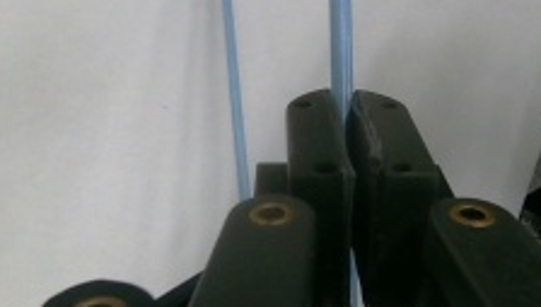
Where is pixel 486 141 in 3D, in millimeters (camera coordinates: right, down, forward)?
(128, -7, 301)

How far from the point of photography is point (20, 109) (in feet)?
0.651

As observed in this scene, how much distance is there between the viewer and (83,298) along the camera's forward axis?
0.067m

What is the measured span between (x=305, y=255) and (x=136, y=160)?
0.150 m

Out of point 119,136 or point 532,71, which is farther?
point 532,71

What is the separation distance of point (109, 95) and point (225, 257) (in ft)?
0.520

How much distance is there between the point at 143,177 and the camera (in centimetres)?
20.8

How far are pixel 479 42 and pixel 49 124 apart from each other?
25.7 cm

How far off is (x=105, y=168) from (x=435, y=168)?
0.147 metres

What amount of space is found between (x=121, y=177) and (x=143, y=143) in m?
0.017

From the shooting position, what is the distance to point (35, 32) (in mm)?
211

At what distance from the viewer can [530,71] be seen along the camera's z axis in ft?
1.124

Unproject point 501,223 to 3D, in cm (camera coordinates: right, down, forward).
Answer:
(3.5, 1.1, 7.6)

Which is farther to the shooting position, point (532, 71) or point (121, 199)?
point (532, 71)

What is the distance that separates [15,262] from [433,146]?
0.205 meters

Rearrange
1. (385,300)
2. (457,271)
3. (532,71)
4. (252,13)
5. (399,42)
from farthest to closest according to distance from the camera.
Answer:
(532,71)
(399,42)
(252,13)
(385,300)
(457,271)

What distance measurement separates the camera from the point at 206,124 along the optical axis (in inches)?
8.98

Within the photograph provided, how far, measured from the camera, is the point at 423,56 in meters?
0.302

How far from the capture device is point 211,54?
242 mm

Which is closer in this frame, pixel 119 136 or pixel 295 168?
pixel 295 168

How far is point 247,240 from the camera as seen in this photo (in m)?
0.075

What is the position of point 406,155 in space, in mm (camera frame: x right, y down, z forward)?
(24, 0, 91)

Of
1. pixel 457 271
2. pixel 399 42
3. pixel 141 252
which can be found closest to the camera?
pixel 457 271
